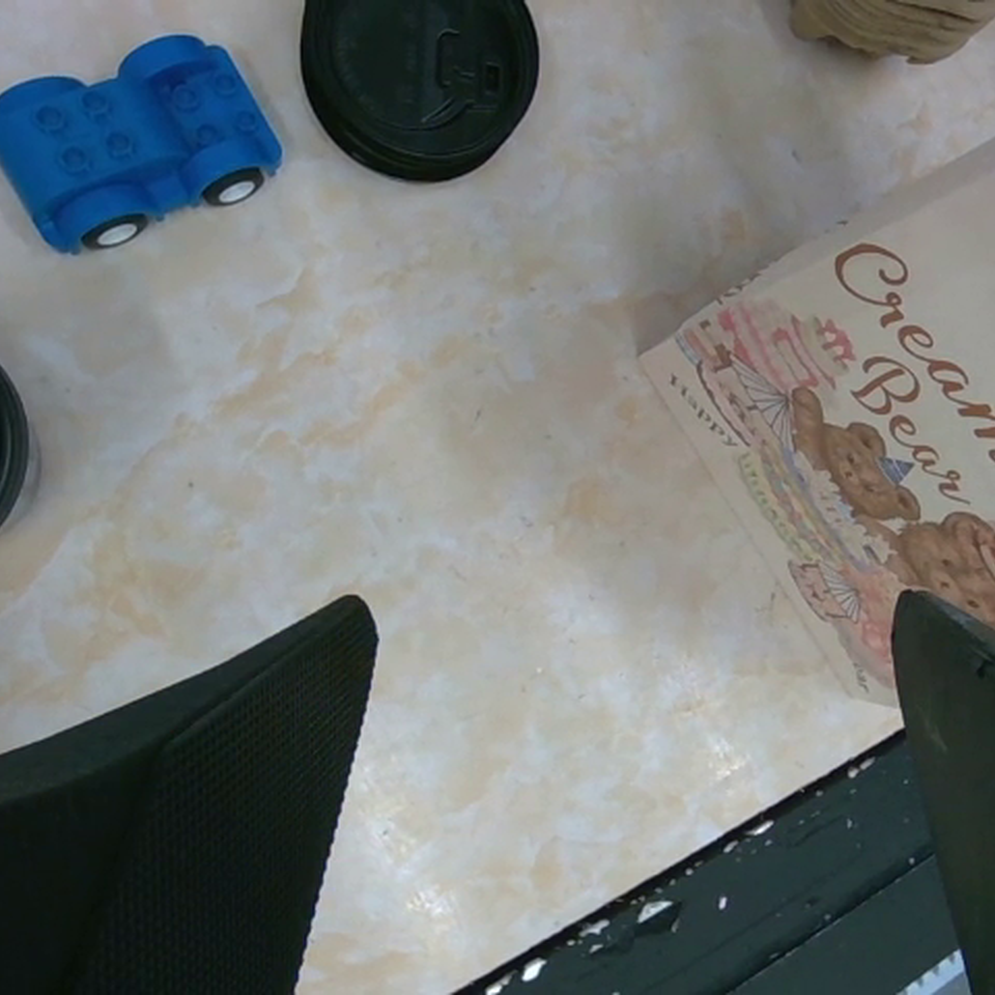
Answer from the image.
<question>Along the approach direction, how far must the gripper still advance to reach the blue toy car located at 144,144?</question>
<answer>It's 9.1 in.</answer>
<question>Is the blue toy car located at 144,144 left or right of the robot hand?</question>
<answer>Should be left.</answer>
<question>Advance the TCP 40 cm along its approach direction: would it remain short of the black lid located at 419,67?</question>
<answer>No</answer>
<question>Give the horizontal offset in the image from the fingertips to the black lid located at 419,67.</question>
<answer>3.5 in to the left, roughly.</answer>
